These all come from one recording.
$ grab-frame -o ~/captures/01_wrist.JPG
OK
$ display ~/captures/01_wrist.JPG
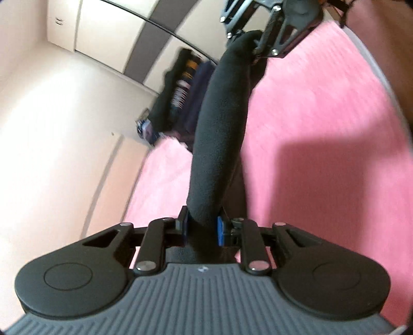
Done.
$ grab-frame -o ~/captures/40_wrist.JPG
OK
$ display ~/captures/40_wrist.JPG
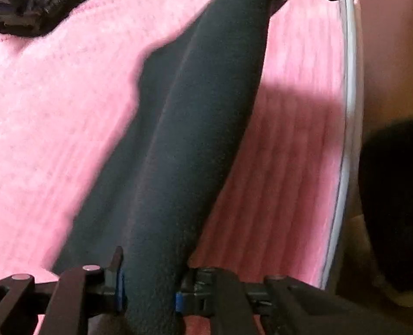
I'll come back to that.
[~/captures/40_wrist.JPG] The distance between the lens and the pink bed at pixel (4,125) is 0.47 meters.
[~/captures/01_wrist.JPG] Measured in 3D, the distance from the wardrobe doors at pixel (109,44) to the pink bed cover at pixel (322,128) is 2.20 meters.
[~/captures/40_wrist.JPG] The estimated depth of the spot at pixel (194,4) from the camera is 0.48 meters.
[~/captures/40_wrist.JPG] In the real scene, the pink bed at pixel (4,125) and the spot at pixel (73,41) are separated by 0.21 meters, point to point.
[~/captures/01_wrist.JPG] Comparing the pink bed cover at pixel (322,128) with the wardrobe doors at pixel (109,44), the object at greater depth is the wardrobe doors.
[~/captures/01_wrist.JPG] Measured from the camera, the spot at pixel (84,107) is 1.71 meters away.
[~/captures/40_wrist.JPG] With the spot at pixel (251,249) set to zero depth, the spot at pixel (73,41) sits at 0.25 meters.
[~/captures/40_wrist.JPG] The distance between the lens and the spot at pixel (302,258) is 0.27 meters.
